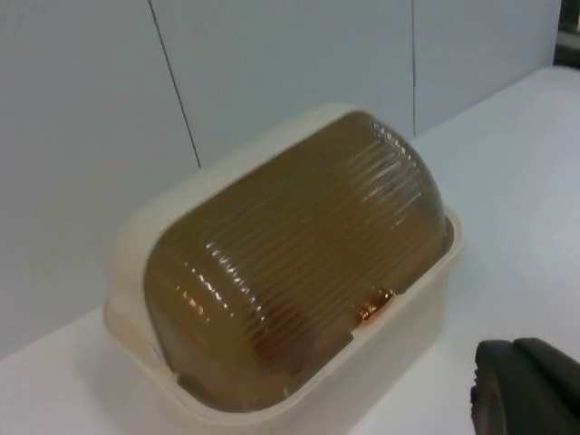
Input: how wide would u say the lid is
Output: Approx. 16.8 centimetres.
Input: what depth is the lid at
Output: Approx. 44.4 centimetres.
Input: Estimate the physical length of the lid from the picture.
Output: Approx. 30.1 centimetres.
